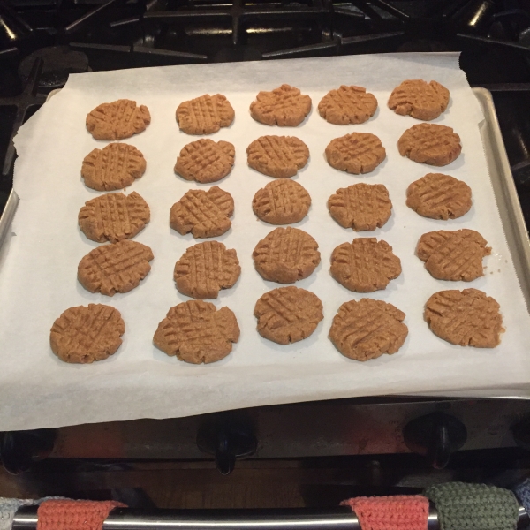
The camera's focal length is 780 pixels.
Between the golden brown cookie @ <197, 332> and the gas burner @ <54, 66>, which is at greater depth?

gas burner

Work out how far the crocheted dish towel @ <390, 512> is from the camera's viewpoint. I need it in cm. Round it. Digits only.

63

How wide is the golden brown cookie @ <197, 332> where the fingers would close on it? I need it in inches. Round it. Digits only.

2

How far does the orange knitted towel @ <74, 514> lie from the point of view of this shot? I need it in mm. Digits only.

637

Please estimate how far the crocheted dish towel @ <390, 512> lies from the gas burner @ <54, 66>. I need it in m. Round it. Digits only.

0.61

